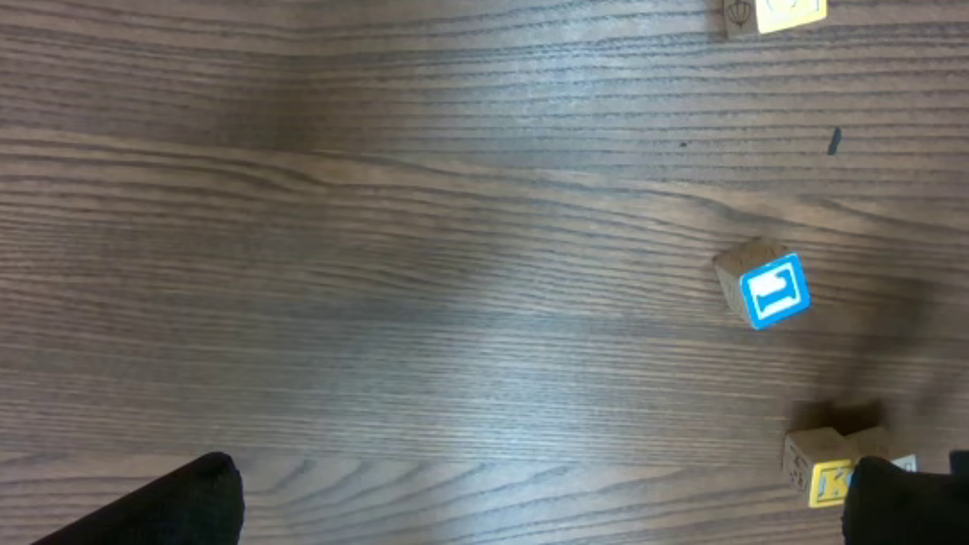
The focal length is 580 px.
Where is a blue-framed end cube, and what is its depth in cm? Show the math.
Location: (773, 286)
Edges: (746, 304), (805, 278)
Apparent size = √((805 - 746)² + (304 - 278)²) = 64 px
Physical size ≈ 3.1 cm
Distance from the camera = focal length × physical size / apparent size = 580 × 3.1 / 64 = 28.1 cm
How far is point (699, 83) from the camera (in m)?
0.271
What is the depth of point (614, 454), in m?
0.332
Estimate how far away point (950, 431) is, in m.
0.356
